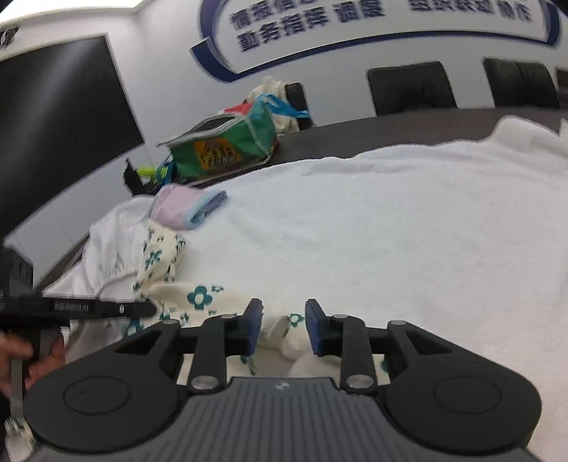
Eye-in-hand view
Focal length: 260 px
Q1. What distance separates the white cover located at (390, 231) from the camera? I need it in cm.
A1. About 22.3 centimetres.

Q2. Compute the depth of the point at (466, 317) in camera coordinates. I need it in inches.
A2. About 5.2 inches.

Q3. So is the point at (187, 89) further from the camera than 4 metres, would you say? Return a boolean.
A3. False

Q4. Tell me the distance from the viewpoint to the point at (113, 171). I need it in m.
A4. About 1.922 metres.

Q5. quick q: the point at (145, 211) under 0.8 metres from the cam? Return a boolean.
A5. True

